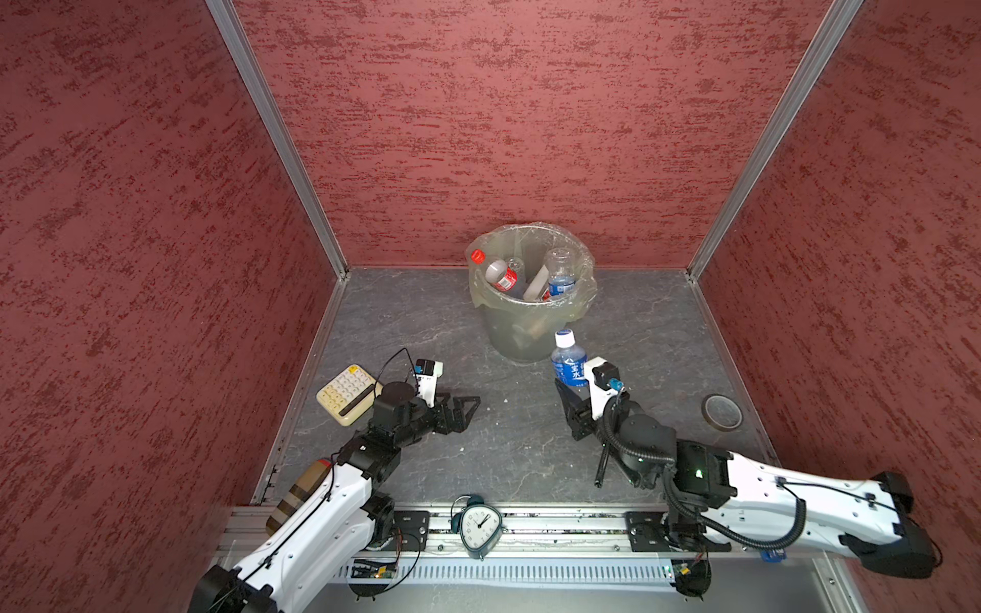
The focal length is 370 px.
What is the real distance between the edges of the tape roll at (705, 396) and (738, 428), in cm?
9.8
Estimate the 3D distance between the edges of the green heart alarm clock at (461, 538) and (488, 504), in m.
0.08
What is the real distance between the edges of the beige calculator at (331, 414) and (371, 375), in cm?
12.8
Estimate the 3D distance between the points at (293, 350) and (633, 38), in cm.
110.0
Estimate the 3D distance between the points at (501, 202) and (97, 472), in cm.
94.5
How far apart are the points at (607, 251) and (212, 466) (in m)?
1.14
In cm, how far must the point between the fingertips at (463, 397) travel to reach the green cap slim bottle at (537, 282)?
34.2
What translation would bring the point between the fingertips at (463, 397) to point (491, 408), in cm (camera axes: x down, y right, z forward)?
5.6, 5.8, 11.1
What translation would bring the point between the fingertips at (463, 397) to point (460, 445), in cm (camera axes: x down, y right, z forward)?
12.7, -1.3, 5.1
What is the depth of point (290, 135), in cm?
92.9
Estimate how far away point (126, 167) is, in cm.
55.5
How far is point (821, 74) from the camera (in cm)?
77.9
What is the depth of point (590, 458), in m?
0.86
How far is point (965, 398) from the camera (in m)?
0.54
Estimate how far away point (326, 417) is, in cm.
92.0
